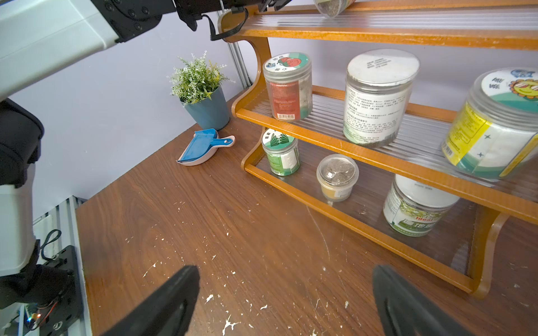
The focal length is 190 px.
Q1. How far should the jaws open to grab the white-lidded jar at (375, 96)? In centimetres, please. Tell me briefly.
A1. The width of the white-lidded jar at (375, 96) is 8.0 cm.

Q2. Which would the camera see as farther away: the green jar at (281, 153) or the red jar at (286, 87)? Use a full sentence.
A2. As for the green jar at (281, 153) and the red jar at (286, 87), the farther away is the green jar.

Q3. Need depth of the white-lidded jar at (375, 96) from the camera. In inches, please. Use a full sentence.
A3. The white-lidded jar at (375, 96) lies at roughly 9.1 in from the camera.

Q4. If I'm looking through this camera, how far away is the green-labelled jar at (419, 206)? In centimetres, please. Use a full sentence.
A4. The distance between the lens and the green-labelled jar at (419, 206) is 27.0 cm.

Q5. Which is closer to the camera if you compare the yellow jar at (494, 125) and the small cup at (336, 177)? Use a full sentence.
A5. Of the yellow jar at (494, 125) and the small cup at (336, 177), the one in front from the camera's view is the yellow jar.

